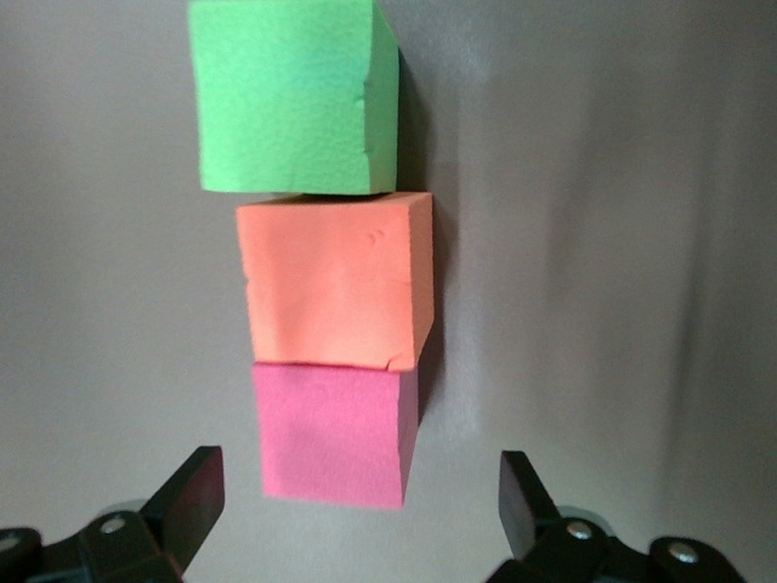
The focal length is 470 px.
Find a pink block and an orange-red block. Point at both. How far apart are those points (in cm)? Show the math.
Pink block: pixel (338, 425), depth ≈ 17.7 cm
Orange-red block: pixel (338, 267), depth ≈ 16.2 cm
Difference across the image ≈ 5.9 cm
Depth difference = 17.7 − 16.2 = 1.5 cm
Straight-line distance = √(difference across the image² + depth difference²) = √(5.9² + 1.5²) = 6.1 cm
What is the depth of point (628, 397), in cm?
22.6
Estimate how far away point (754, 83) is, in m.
0.184
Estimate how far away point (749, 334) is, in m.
0.211
